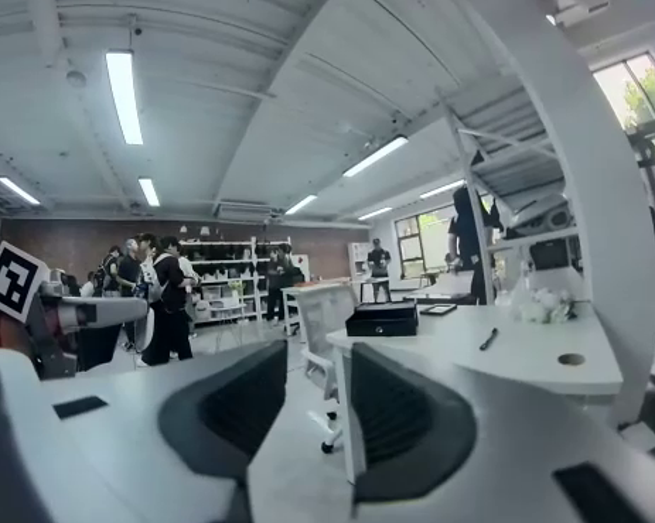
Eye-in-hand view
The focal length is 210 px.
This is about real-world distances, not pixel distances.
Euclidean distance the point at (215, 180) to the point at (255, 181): 0.79 m
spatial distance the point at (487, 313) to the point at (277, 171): 3.85 m
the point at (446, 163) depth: 3.95 m
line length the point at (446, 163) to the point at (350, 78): 3.20 m
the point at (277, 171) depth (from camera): 3.69 m
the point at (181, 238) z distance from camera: 4.28 m
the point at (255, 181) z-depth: 3.95 m
